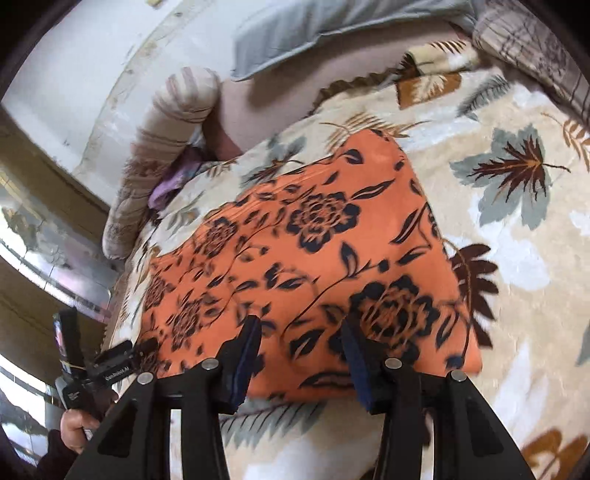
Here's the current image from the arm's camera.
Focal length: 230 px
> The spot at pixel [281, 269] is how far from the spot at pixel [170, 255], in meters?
0.300 m
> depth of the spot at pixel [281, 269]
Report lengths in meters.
0.216 m
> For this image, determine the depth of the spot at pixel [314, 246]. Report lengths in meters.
0.206 m
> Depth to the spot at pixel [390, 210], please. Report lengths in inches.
6.9 in
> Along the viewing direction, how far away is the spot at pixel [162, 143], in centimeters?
40.3 cm
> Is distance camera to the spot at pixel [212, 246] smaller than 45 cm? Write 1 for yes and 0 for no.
1
